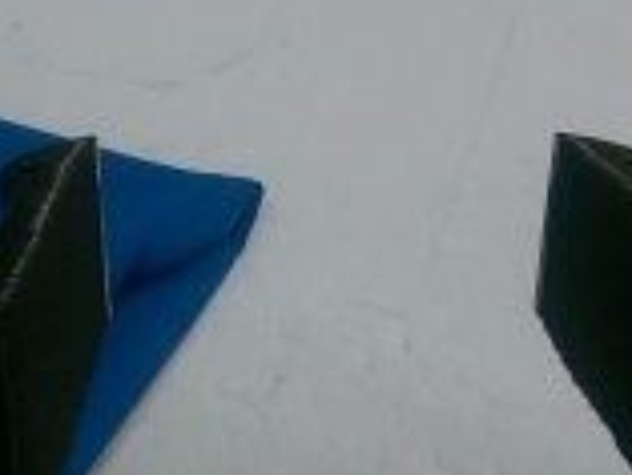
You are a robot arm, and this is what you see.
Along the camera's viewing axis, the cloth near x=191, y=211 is 21.0 centimetres out.
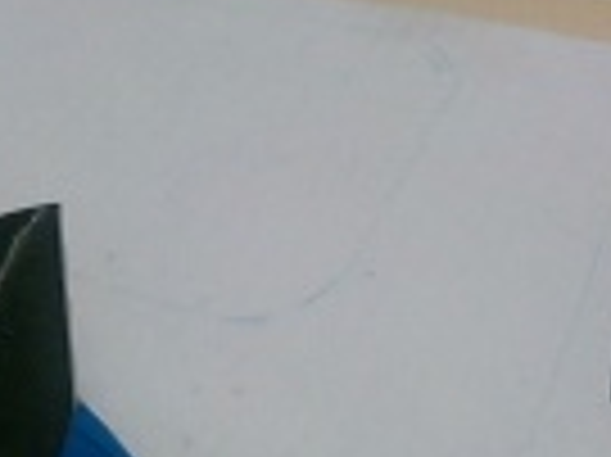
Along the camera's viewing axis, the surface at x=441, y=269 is 31.4 centimetres out.
